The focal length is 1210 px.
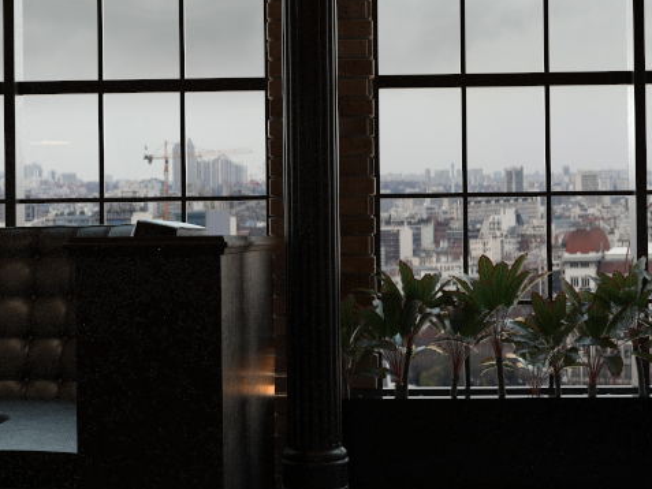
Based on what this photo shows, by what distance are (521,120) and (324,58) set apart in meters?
1.58

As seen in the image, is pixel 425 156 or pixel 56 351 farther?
pixel 425 156

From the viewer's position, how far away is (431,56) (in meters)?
5.69

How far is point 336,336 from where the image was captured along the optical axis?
14.5 feet

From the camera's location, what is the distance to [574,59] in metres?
5.66

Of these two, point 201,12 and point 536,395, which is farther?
point 201,12

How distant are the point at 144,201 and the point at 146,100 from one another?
0.48 metres

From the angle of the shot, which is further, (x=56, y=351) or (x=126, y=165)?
(x=126, y=165)

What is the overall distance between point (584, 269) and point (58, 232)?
2.41 meters

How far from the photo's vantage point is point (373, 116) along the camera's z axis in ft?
18.4

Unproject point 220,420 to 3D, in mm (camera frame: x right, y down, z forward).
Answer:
(-307, 511, 3538)

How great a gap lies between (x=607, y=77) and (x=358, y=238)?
54.9 inches

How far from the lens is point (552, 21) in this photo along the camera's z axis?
5.67 m

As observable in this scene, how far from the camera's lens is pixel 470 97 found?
5.68 m

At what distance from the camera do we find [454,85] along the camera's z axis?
5.67 metres

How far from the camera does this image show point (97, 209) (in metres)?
5.74

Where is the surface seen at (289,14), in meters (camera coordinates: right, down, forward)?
(-0.13, -0.84, 4.40)

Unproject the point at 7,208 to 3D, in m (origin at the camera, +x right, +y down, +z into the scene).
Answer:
(-1.49, -0.17, 5.68)

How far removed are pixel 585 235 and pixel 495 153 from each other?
57 cm

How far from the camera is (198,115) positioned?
5.73m

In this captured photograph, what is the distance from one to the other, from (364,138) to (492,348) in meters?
1.16
